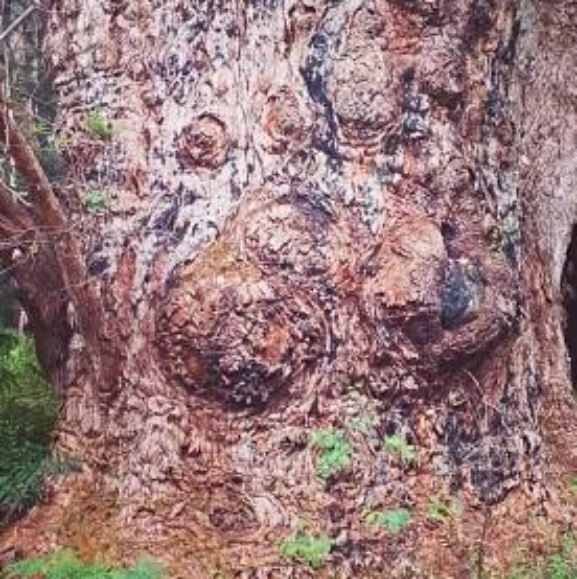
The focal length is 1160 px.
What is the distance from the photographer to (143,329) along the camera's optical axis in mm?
4906

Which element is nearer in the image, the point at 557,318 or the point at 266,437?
the point at 266,437

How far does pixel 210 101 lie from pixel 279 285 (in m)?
0.89

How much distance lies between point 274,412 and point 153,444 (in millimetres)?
544

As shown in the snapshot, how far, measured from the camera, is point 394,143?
492 cm

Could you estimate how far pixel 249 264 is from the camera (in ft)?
15.4

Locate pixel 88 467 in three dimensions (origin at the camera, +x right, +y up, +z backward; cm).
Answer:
(-85, -76, -502)

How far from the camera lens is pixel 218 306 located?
182 inches

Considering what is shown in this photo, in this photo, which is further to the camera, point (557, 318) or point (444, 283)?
point (557, 318)

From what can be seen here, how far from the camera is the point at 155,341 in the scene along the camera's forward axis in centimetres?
482

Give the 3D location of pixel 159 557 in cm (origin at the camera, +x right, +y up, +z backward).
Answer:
(-50, -106, -462)

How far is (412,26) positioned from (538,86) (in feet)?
3.31

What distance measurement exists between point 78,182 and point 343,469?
1.75 meters

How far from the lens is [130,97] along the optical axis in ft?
16.8

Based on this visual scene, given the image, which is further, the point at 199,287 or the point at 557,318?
the point at 557,318

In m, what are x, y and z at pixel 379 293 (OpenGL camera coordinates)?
(0.37, -0.02, -4.68)

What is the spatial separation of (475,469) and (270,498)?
893mm

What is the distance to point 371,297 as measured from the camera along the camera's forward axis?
4.70 metres

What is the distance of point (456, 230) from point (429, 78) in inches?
26.8

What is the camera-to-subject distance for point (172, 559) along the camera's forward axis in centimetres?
460

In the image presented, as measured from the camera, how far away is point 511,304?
5014 mm
